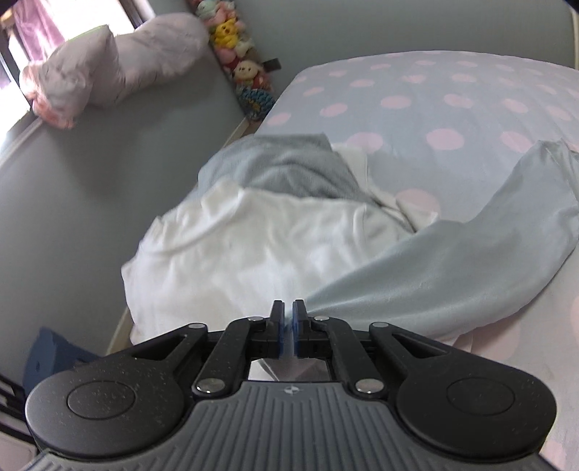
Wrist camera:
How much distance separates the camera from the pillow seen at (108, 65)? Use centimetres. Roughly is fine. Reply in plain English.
That's 74 cm.

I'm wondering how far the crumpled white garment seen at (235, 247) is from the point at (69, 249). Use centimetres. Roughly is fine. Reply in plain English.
About 108 cm apart.

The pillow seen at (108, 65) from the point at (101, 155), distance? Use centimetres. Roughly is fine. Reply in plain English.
About 41 cm apart.

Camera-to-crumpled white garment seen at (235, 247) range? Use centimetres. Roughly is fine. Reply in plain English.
22 cm or so.

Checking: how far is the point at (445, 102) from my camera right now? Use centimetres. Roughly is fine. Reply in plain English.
47 cm or so.

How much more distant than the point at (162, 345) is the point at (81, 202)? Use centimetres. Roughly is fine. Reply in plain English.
That's about 83 cm.

